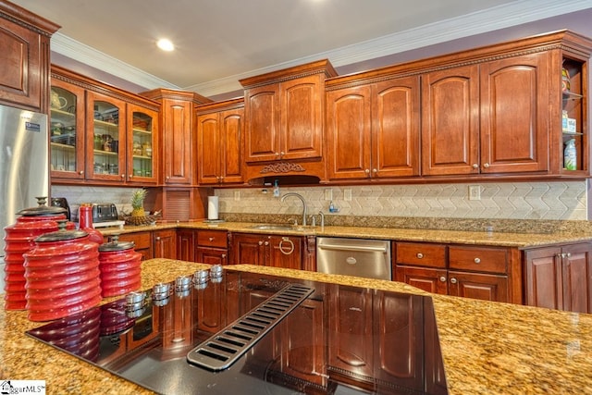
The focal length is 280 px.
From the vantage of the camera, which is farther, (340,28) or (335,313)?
(340,28)

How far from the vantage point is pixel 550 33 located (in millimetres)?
2016

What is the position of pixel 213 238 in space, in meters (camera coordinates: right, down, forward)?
(-0.90, 0.44, 3.03)

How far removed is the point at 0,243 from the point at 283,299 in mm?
2167

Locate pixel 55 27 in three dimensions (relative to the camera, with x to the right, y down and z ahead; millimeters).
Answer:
(-1849, -1311, 2152)

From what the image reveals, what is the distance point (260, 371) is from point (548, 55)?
2788 millimetres

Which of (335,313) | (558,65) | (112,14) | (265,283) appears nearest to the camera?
(335,313)

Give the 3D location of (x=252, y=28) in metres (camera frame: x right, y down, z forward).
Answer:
(-0.42, -1.60, 2.64)

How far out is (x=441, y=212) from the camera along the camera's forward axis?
262cm

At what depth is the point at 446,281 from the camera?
204cm

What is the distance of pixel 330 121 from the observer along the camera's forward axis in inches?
109

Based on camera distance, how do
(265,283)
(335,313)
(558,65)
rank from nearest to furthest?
(335,313) < (265,283) < (558,65)

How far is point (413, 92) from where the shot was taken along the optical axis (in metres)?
2.45

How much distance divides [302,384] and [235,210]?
334cm

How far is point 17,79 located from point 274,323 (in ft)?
8.57

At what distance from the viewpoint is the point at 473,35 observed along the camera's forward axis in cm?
258

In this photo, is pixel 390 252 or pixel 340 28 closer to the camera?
pixel 390 252

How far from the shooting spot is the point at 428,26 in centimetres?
266

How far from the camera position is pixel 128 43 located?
112 inches

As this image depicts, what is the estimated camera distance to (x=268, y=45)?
295 centimetres

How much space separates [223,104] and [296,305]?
3.06 m

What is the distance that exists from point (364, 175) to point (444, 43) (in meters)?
1.49

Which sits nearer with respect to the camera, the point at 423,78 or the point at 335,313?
the point at 335,313
